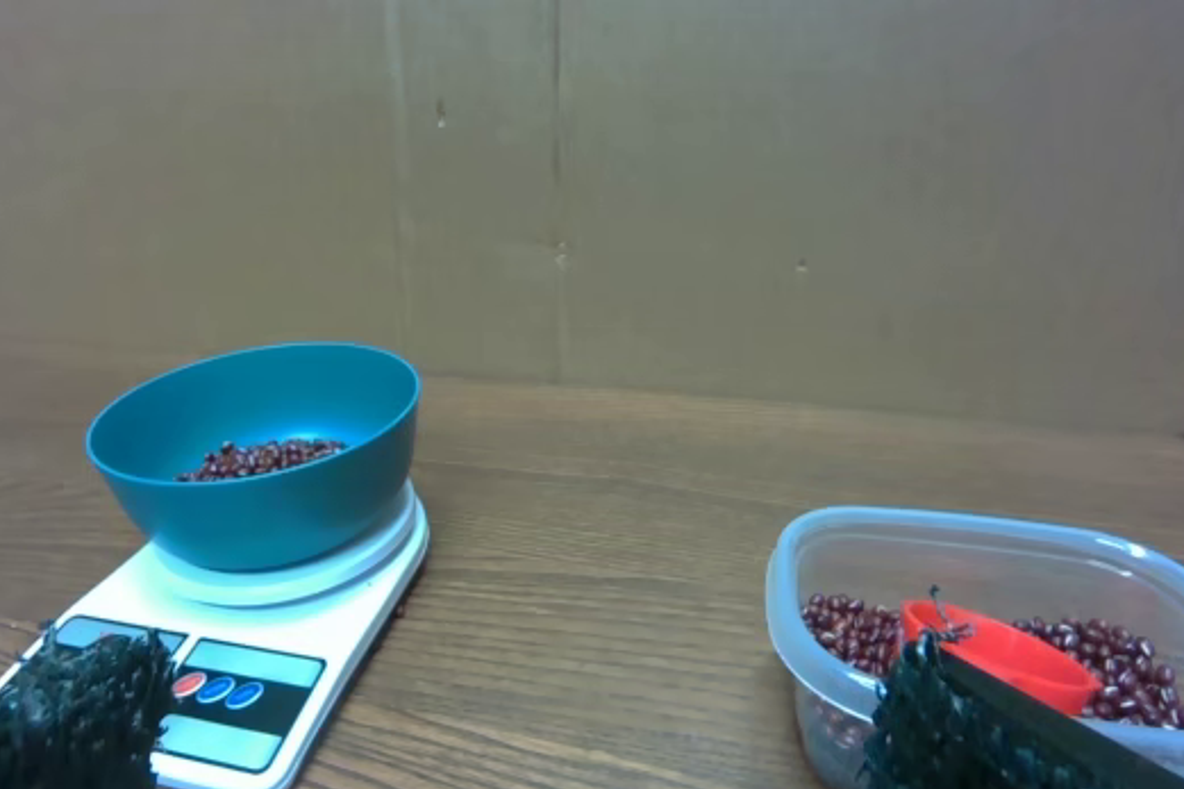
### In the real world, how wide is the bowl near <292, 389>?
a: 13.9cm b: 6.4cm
a

